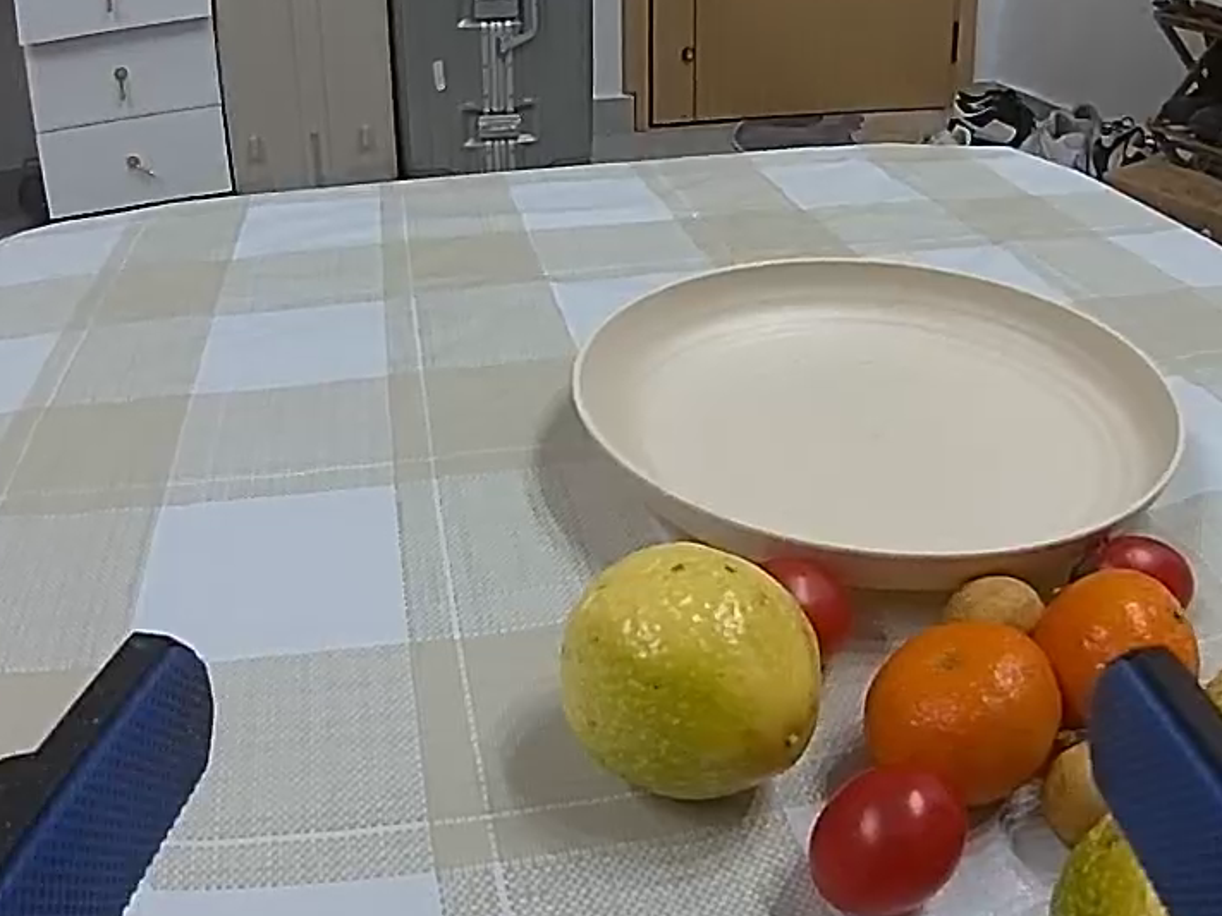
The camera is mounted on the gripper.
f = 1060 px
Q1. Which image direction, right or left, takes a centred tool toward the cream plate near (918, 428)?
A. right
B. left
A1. A

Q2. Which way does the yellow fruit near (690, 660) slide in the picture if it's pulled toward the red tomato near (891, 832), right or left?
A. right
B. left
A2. A

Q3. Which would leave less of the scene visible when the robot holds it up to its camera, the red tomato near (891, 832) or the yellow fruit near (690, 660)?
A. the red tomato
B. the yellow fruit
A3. B

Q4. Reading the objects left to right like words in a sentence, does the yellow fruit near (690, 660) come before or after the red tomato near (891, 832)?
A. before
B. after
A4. A

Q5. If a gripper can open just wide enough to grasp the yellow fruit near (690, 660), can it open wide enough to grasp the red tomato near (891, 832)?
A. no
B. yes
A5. B

